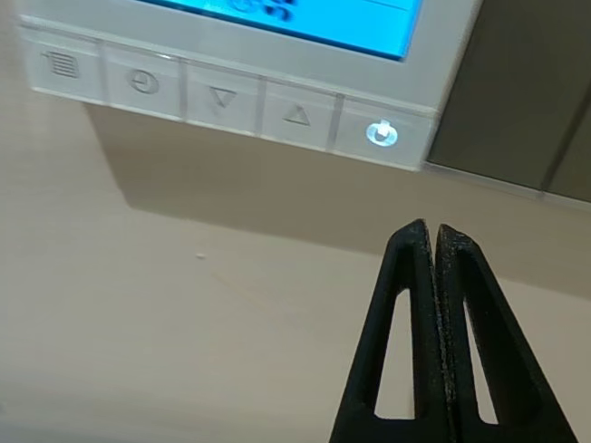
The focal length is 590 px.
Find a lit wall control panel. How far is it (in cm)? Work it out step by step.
Pixel: (463, 16)
Edge pixels: (24, 48), (463, 48)
Apparent size = 463 - 24 = 439 px
Physical size ≈ 8.7 cm
Depth = focal length · physical size / apparent size = 590 · 8.7 / 439 = 11.7 cm
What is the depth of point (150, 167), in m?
0.16
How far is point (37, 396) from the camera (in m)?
0.24
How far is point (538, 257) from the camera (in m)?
0.17
